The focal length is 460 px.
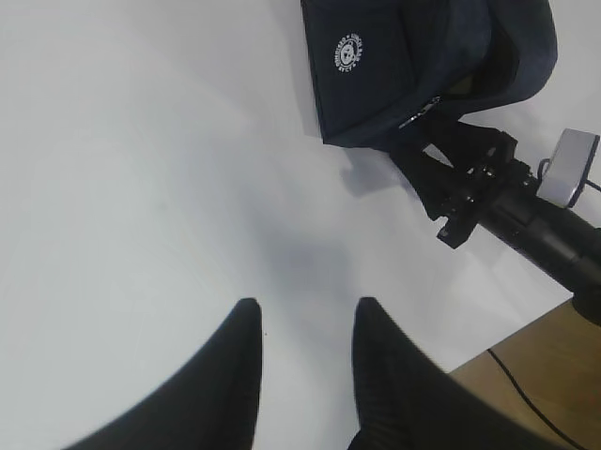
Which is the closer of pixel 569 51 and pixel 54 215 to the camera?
pixel 54 215

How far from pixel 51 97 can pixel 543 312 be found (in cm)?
55.0

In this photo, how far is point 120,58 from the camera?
0.441m

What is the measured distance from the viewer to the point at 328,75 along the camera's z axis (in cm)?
41.7

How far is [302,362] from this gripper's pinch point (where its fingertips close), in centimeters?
33.6

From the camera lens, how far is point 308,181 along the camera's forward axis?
47.2 cm

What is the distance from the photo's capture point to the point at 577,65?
0.600 m

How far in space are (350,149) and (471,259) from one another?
18.0cm

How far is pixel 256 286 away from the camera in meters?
0.438

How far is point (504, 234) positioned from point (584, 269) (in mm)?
53

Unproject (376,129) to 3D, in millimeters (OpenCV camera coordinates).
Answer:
(62, -65, 378)

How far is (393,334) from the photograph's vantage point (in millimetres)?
97

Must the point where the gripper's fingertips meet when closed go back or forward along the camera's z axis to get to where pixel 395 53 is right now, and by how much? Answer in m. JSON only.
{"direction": "forward", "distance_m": 0.226}

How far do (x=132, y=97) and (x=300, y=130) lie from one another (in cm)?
16.5

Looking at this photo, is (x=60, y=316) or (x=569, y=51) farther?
(x=569, y=51)

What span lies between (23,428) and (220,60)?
0.367m

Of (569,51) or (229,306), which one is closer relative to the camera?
(229,306)

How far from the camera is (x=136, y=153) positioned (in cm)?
42.9

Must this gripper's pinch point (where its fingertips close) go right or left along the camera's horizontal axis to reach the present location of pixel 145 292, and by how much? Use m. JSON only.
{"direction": "left", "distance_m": 0.140}

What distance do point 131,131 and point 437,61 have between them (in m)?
0.277

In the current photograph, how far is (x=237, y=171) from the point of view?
45.3cm

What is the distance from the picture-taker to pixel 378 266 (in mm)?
477

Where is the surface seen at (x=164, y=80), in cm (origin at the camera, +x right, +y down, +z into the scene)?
(-13.1, -12.6, 44.9)

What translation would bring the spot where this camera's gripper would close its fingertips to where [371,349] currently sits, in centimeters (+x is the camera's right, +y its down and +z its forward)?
(1.2, -0.7, -2.6)

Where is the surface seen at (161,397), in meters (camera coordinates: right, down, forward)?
(-0.023, 0.031, 0.076)
